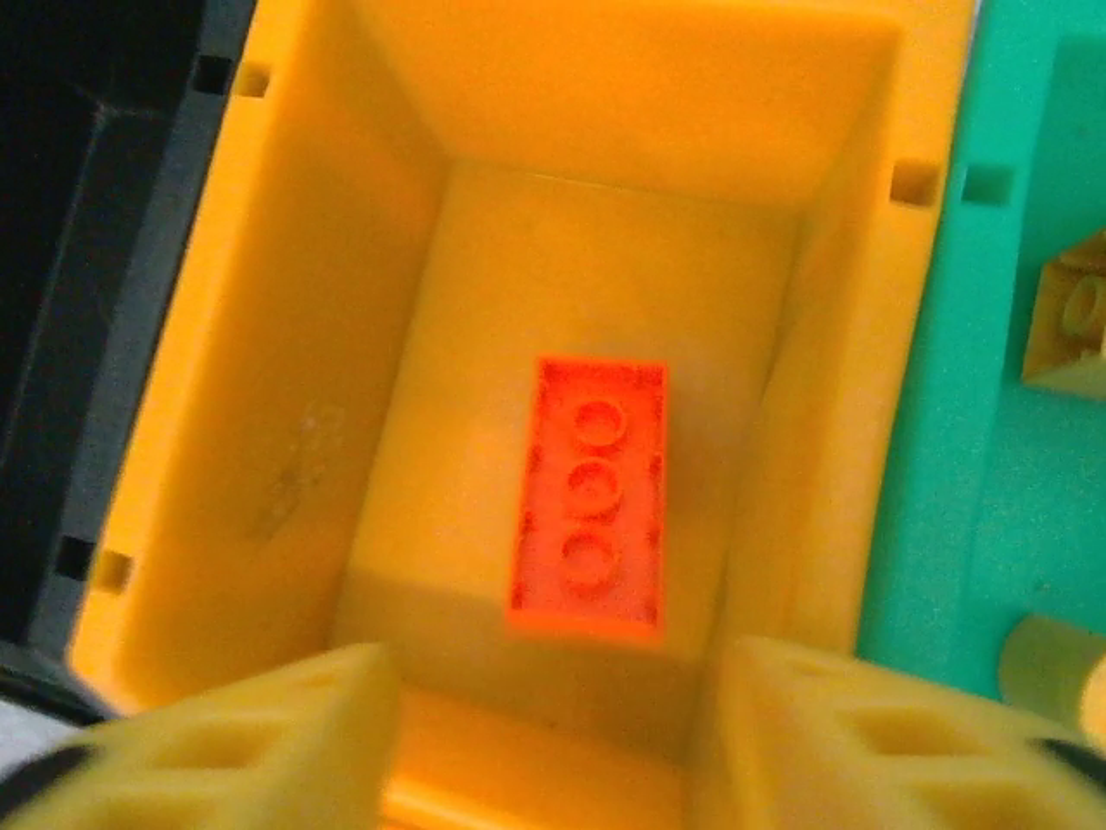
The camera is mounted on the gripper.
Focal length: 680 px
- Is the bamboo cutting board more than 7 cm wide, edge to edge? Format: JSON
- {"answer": null}
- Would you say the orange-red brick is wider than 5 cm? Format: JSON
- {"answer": false}
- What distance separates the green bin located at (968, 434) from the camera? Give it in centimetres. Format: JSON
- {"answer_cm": 9.4}
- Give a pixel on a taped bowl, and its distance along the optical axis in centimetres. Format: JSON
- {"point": null, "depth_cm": null}
